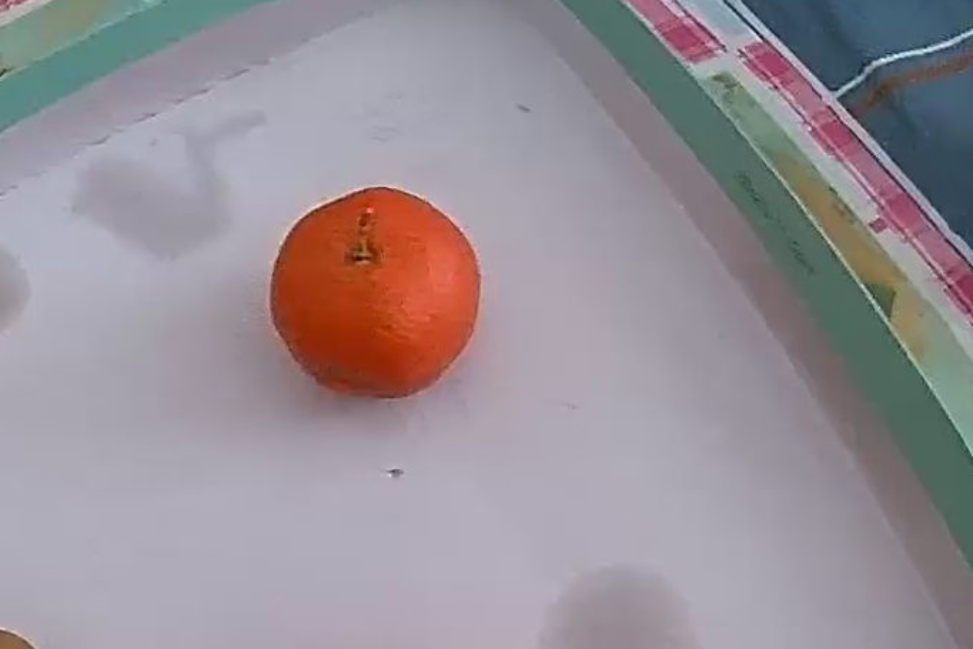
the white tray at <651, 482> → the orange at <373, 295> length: 6.4 cm
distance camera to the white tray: 16.4 cm
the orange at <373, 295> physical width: 3.8 cm
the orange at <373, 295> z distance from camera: 14.9 cm
